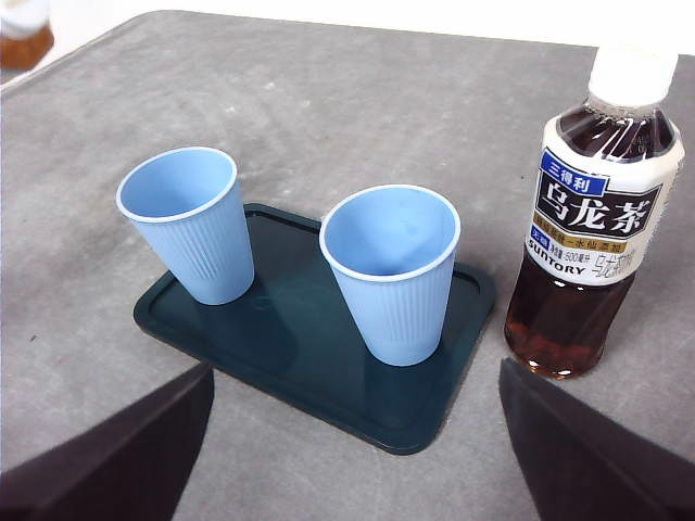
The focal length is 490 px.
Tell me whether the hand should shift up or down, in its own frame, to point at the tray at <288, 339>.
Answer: down
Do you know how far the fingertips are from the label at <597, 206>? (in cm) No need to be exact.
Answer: 16 cm
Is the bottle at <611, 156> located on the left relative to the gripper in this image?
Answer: no
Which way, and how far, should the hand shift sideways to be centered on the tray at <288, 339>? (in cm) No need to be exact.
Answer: left by 5 cm
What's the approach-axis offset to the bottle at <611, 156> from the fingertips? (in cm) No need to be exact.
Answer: 11 cm
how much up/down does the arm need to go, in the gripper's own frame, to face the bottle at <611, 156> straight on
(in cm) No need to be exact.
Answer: up by 4 cm
